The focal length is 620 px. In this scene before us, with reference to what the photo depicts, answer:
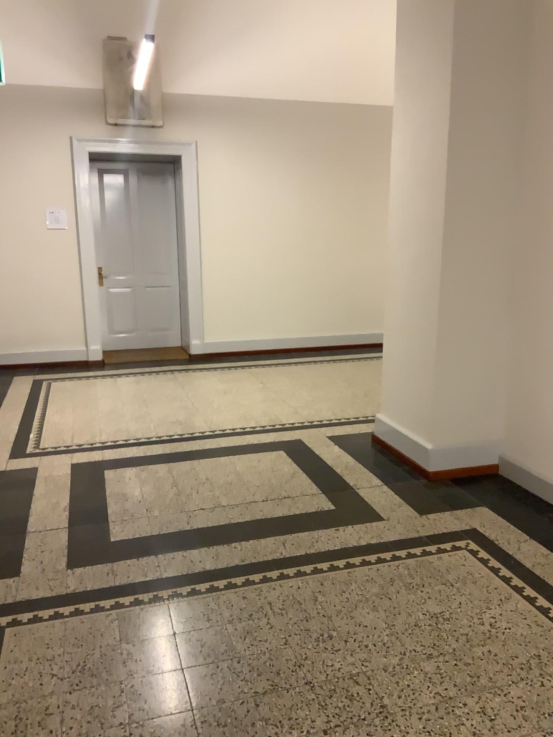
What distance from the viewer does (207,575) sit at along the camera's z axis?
271cm

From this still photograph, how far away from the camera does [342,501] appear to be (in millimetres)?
3451

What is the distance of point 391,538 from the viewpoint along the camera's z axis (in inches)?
119

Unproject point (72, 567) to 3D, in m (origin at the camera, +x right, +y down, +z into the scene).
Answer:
(-0.92, 0.93, 2.77)

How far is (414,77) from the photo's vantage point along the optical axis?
11.7ft

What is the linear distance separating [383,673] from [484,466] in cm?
199

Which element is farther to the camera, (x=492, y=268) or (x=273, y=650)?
(x=492, y=268)

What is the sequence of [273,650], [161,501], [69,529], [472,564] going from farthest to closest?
[161,501]
[69,529]
[472,564]
[273,650]

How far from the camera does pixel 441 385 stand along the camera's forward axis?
12.1 ft

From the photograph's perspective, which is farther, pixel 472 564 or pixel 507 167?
pixel 507 167

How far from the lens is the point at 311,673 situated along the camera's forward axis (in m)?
2.12

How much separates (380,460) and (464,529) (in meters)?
0.99

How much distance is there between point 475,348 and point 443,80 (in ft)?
5.07

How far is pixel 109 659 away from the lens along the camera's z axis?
2.19 metres

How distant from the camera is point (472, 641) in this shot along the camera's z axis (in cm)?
228

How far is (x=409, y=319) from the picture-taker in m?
3.94

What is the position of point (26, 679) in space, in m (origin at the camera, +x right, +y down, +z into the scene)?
(-0.85, 1.09, 2.10)

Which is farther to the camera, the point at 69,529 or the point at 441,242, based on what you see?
the point at 441,242

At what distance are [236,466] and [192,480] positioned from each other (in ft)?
1.10

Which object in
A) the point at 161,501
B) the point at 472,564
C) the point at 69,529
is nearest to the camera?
the point at 472,564

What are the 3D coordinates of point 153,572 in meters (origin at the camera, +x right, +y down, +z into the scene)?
(-0.55, 0.95, 2.73)

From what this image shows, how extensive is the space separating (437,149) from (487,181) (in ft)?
1.09

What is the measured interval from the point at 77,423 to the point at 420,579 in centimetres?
307
